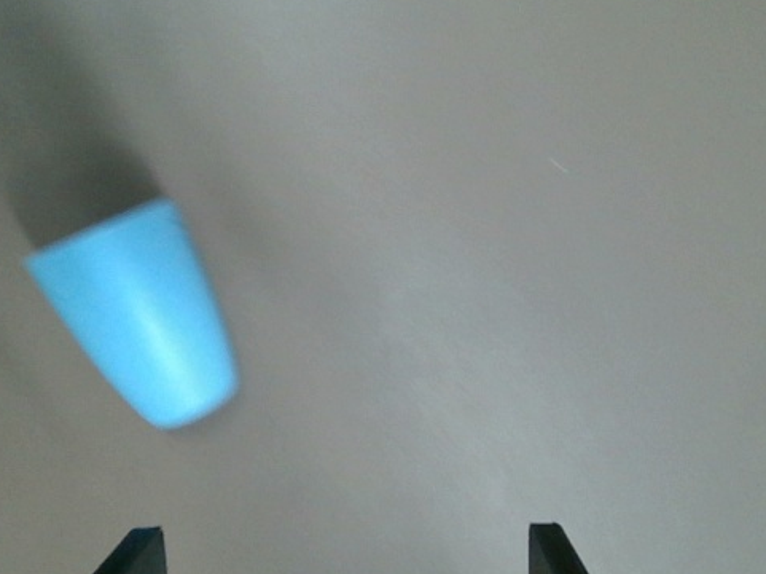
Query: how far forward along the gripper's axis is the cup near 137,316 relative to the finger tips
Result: 0.14 m
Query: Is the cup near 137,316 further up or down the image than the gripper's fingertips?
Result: up
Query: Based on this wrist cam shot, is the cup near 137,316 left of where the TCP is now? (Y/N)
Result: Y
